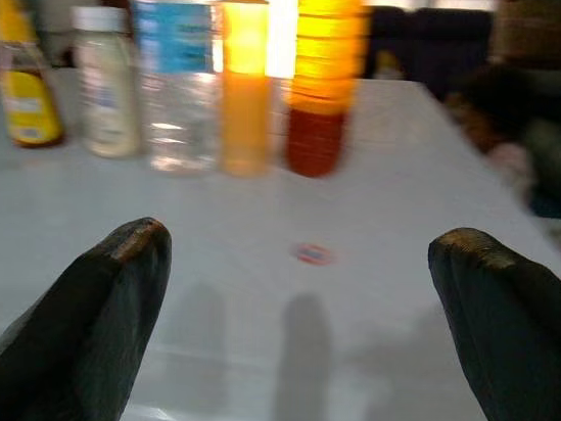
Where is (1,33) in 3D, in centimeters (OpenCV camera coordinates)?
(-25.4, -16.2, 36.9)

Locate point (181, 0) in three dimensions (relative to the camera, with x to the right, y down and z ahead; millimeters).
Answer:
(-78, -166, 324)

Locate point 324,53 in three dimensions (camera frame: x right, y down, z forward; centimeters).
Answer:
(3.7, -13.2, 35.0)

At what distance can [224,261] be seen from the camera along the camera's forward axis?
0.896ft

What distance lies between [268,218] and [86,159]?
204 millimetres

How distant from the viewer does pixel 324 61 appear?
35.4 centimetres

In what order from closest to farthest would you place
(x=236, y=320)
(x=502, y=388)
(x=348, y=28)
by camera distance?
(x=502, y=388) → (x=236, y=320) → (x=348, y=28)

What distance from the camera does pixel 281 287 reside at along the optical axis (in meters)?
0.254

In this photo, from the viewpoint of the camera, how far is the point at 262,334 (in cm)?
22.2

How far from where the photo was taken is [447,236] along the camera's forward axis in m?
0.099

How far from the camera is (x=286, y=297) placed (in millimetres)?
247

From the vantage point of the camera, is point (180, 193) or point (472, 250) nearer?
point (472, 250)

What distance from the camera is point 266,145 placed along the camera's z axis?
15.42 inches

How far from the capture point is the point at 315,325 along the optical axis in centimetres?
22.8

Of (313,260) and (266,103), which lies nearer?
(313,260)

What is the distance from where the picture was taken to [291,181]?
0.381 meters

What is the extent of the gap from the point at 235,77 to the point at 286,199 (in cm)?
11.3

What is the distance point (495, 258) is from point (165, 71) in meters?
0.324

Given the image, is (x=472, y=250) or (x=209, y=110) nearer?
(x=472, y=250)

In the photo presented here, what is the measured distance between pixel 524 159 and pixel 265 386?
3.341ft

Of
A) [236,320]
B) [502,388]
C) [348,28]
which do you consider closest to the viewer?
[502,388]
